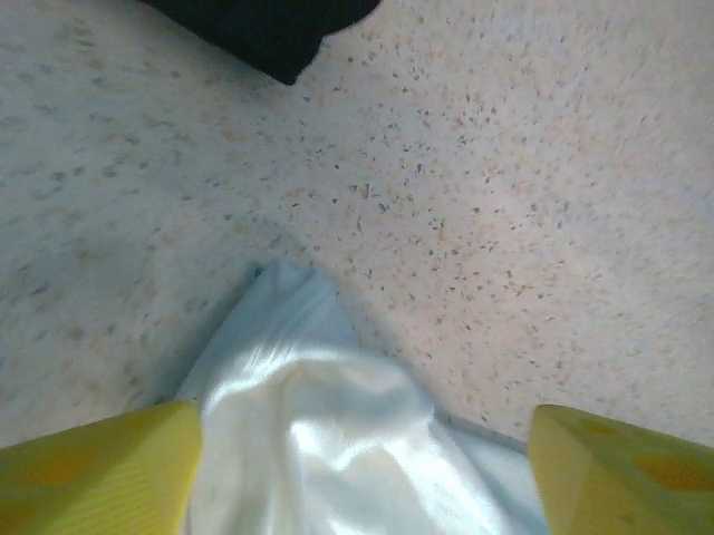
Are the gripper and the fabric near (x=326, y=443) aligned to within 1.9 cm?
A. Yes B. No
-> B
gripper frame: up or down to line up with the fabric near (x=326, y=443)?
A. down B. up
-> A
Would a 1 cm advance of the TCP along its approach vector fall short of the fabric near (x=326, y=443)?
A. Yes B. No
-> A
